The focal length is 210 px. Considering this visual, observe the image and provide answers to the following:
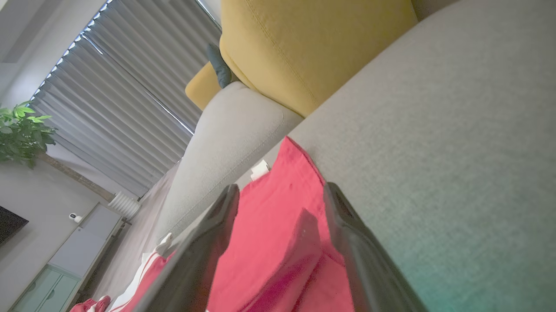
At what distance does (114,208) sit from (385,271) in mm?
3622

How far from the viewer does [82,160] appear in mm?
3349

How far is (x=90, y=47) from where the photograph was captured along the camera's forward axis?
2.837 m

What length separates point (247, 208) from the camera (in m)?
0.257

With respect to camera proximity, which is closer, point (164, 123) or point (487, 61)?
point (487, 61)

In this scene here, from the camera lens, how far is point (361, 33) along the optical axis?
422 millimetres

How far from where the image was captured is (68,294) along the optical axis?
177.9cm

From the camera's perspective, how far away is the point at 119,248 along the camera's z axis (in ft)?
7.957

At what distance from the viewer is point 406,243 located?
0.122 meters

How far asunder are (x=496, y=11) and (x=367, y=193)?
0.256 m

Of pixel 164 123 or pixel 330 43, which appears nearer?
pixel 330 43

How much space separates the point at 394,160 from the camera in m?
0.165

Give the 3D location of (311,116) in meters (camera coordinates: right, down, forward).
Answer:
(0.053, -0.091, 0.344)

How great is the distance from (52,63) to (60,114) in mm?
717

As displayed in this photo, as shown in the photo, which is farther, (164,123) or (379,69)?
(164,123)

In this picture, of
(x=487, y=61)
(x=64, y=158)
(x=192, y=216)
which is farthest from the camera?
(x=64, y=158)

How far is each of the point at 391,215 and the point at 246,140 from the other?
0.485 m

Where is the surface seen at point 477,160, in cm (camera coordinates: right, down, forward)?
(12.1, -0.8, 12.6)

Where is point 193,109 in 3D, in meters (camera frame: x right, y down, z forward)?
(-1.384, -1.042, 3.487)

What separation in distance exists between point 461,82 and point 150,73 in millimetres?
3881

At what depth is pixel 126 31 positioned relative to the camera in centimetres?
287.0

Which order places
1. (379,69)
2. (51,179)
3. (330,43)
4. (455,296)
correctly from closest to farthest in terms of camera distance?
(455,296) < (379,69) < (330,43) < (51,179)

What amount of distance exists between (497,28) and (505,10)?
3.9 centimetres
